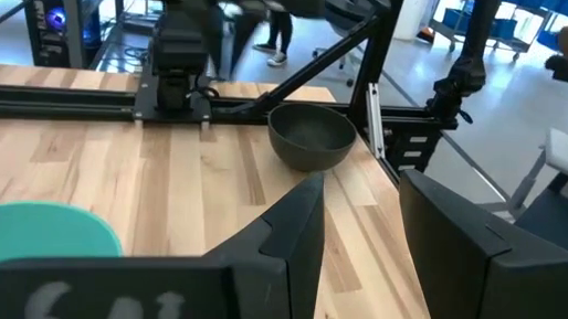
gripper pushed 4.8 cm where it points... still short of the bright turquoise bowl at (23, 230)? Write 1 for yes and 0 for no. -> 1
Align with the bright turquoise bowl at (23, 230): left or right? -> left
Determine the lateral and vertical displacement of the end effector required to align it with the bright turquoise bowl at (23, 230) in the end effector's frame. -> 20.4 cm to the left, 8.4 cm down
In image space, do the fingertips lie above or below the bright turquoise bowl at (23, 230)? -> above
